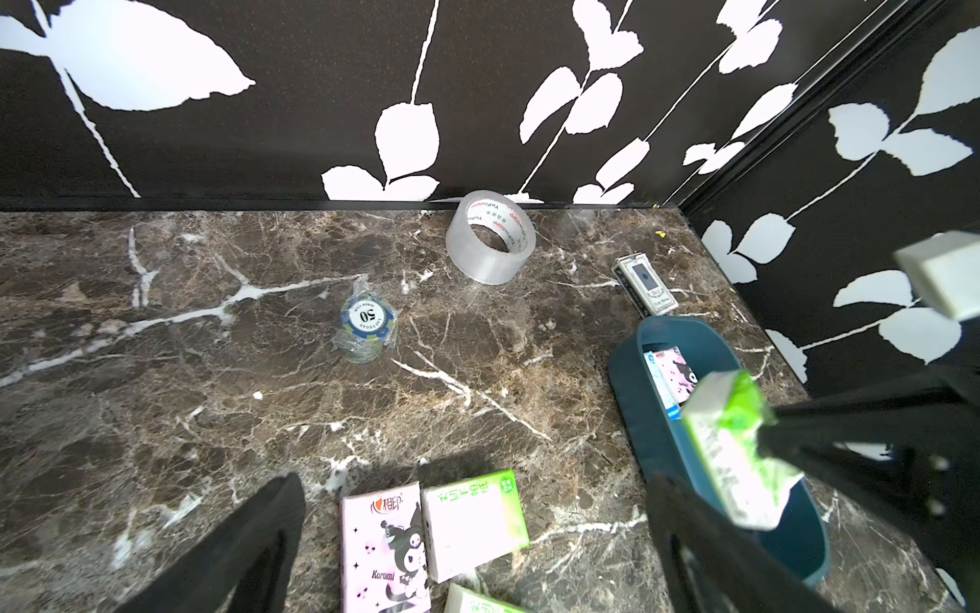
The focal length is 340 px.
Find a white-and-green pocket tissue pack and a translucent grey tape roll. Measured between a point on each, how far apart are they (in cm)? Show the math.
White-and-green pocket tissue pack: at (726, 411), depth ≈ 19.9 cm
Translucent grey tape roll: at (491, 266), depth ≈ 38.3 cm
Offset in the image plane ≈ 16.2 cm
Depth offset = 38.3 - 19.9 = 18.4 cm
Straight-line distance = √(offset in the image plane² + depth offset²) = √(16.2² + 18.4²) = 24.5 cm
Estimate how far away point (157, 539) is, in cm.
20.3
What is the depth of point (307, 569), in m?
0.22
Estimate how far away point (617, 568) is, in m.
0.30
